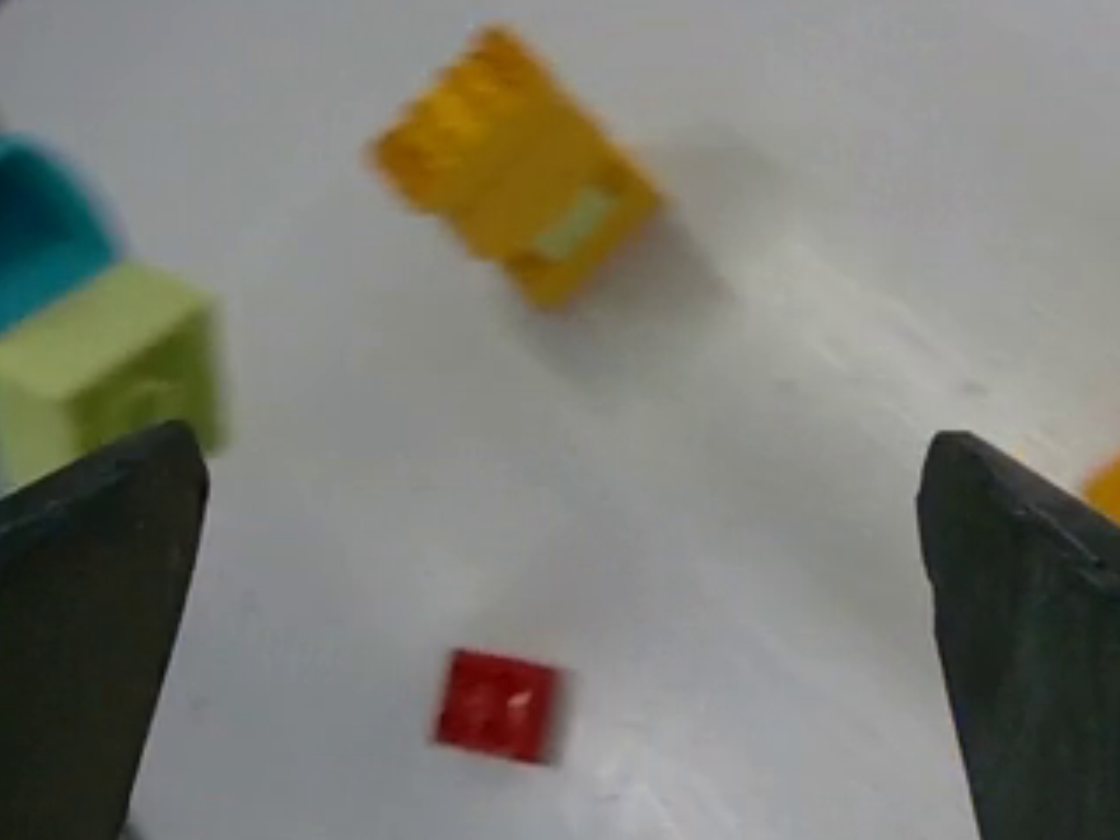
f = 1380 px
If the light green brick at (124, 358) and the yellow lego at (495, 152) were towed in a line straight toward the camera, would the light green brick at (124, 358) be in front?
yes
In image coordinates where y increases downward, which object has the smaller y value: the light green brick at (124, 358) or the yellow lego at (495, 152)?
the yellow lego
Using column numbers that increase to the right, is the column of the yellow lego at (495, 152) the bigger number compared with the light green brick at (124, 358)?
yes
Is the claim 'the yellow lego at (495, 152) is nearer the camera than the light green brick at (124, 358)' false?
yes
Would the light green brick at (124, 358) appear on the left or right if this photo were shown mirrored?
right
